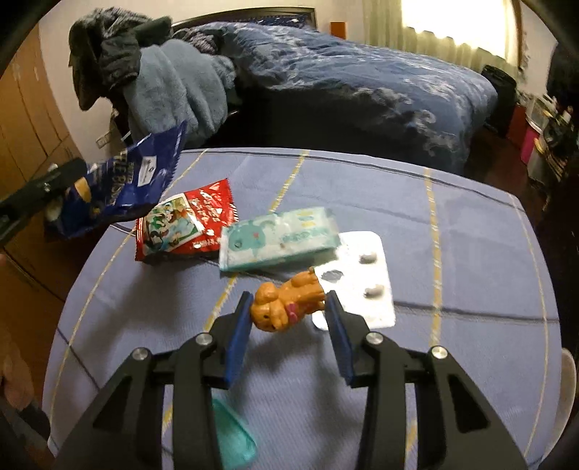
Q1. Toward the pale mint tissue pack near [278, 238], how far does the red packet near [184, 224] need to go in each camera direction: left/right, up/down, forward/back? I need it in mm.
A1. 83 to the right / 13 down / 12 back

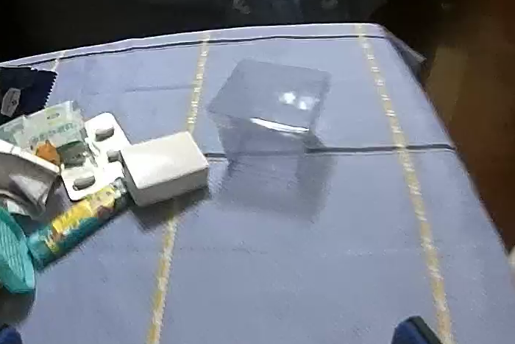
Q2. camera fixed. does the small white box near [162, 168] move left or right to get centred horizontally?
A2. right

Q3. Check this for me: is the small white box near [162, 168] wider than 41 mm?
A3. Yes

